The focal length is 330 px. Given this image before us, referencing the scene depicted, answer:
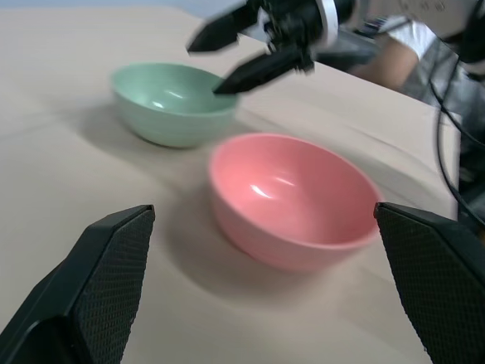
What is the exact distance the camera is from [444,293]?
2.74 inches

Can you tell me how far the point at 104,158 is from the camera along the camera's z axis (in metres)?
0.313

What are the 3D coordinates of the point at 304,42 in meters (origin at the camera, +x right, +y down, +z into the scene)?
(0.054, -0.123, 0.288)

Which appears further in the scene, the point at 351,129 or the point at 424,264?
the point at 351,129

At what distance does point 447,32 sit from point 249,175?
0.222 m

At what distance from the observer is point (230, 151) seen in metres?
0.274

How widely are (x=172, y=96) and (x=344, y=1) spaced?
0.210m

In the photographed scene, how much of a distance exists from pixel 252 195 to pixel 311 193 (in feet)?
0.180

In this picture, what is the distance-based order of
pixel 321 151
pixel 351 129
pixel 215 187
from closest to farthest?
pixel 215 187 < pixel 321 151 < pixel 351 129

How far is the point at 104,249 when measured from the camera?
6.8cm

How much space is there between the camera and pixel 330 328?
0.221m

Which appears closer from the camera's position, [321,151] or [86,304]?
[86,304]

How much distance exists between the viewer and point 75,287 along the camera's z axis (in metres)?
0.059

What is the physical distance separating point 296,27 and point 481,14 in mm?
154

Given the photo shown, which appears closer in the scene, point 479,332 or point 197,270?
point 479,332

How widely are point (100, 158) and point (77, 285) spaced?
0.907ft

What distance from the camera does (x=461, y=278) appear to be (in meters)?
0.065

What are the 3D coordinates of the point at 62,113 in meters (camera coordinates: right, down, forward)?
(-0.202, -0.078, 0.361)

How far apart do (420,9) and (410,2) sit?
0.010 m

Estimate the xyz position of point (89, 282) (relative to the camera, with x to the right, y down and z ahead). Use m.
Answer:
(-0.029, 0.019, 0.061)

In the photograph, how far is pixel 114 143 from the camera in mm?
335

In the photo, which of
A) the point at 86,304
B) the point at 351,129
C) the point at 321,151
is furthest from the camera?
the point at 351,129

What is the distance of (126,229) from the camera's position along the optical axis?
0.080m
